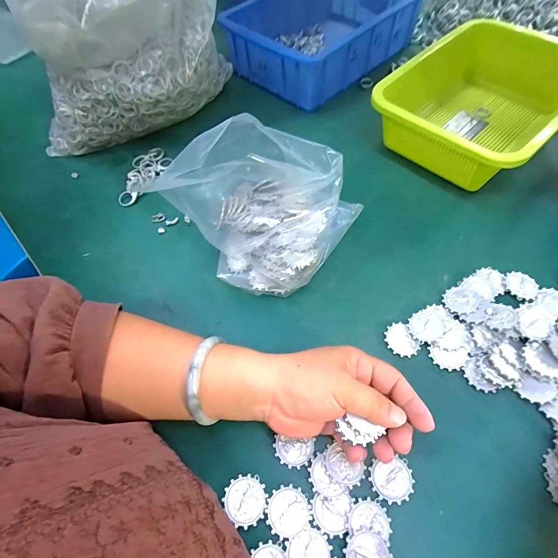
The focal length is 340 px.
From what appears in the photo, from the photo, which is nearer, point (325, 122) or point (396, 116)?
point (396, 116)

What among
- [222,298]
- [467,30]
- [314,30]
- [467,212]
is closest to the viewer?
[222,298]

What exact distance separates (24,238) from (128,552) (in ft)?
1.299

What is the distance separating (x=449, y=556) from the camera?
24.4 centimetres

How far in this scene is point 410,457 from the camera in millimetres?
276

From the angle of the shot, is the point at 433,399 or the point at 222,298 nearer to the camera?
the point at 433,399

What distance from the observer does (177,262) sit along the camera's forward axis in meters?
0.388

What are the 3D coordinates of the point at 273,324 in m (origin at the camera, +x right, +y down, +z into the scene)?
(-0.005, 0.046, 0.343)

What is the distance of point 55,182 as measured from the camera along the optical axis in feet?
1.521

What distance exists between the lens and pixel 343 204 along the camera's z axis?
38.3 cm

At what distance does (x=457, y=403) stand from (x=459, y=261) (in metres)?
0.154

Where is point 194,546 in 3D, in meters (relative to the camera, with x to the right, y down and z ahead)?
(-0.047, 0.149, 0.187)

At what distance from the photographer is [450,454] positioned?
0.910ft

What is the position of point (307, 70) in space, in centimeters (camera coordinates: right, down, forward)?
(4.0, -29.2, 47.1)

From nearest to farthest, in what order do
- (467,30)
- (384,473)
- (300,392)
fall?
(300,392) → (384,473) → (467,30)

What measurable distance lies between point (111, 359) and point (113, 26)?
35.2 centimetres

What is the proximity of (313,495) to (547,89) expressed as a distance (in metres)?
0.588

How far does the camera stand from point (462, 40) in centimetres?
46.0

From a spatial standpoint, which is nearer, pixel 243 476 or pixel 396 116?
pixel 243 476

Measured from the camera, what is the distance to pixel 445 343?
314 mm

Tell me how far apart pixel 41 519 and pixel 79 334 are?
13.5 centimetres

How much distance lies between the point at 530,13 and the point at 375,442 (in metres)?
0.662

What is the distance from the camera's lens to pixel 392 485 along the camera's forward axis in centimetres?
26.3
